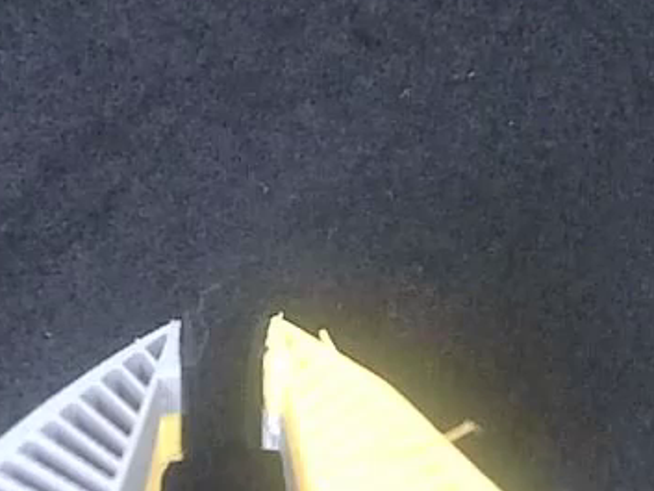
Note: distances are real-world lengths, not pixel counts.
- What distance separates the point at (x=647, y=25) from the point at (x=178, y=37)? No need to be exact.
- 10 centimeters.
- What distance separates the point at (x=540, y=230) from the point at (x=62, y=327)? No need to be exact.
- 10 centimeters.
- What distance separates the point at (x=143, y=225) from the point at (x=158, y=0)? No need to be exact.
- 4 centimeters.
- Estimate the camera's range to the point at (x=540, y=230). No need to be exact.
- 18 centimeters.
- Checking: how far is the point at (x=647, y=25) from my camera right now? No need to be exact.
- 19 centimeters.
